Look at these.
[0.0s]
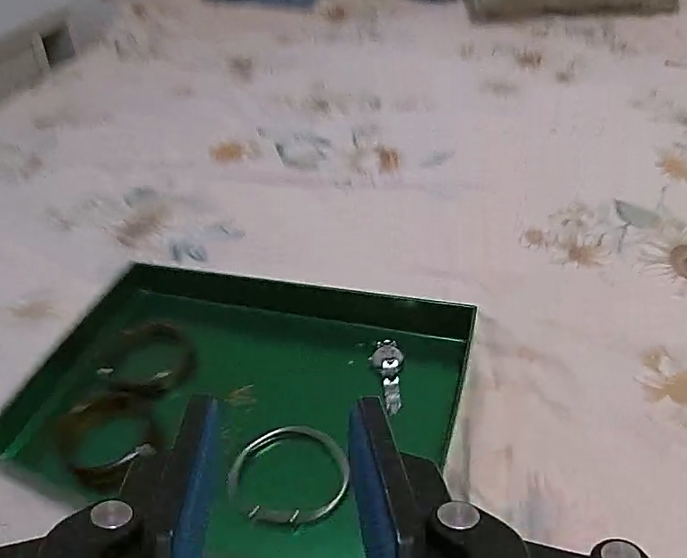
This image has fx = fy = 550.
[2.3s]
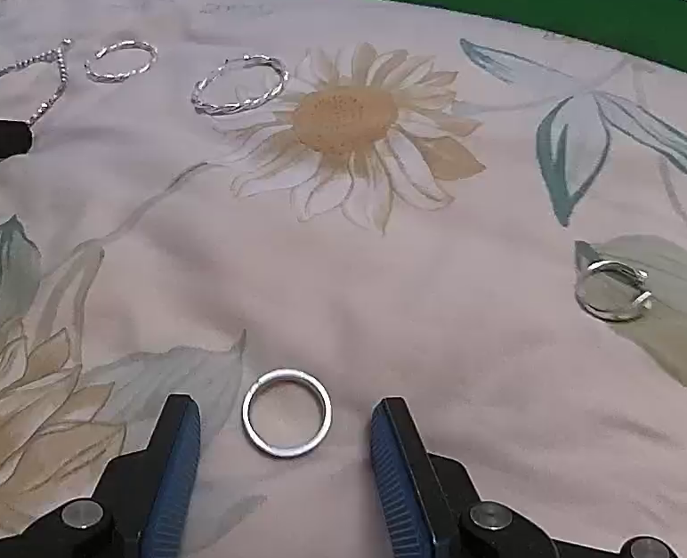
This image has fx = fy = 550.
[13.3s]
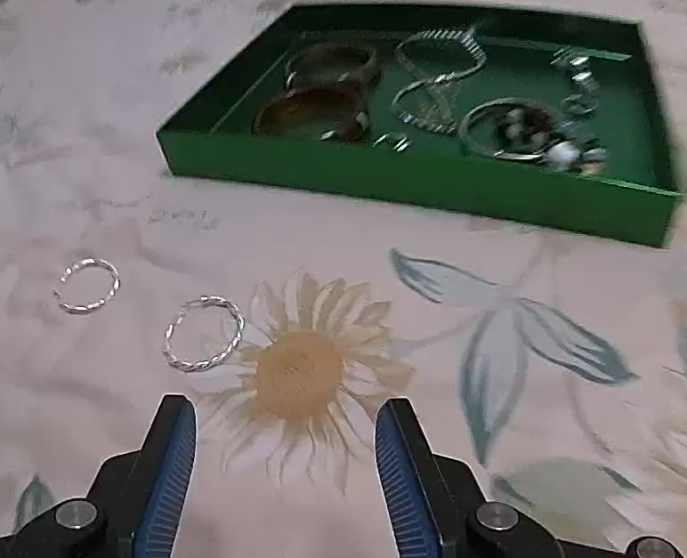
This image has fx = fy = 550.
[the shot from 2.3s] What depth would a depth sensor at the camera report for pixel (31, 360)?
133 mm

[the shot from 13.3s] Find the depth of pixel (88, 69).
514 mm

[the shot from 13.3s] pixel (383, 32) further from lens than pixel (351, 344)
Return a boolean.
True

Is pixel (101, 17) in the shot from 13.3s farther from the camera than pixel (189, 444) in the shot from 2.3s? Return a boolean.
True

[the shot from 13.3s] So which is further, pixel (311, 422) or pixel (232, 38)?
Pixel (232, 38)

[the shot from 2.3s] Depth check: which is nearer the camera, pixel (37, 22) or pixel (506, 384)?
Pixel (506, 384)

